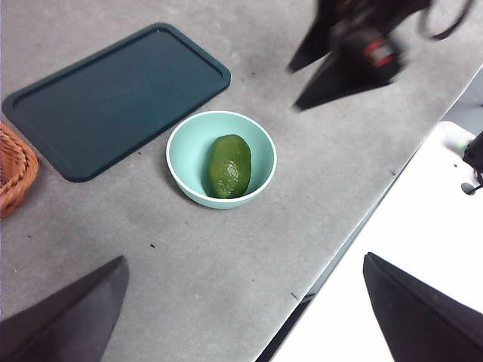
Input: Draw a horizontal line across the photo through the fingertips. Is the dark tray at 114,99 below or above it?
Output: above
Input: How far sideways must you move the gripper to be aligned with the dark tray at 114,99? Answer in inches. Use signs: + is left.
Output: +7.0
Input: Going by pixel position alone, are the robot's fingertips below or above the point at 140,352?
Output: above
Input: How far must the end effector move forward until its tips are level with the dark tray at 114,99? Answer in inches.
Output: 14.3
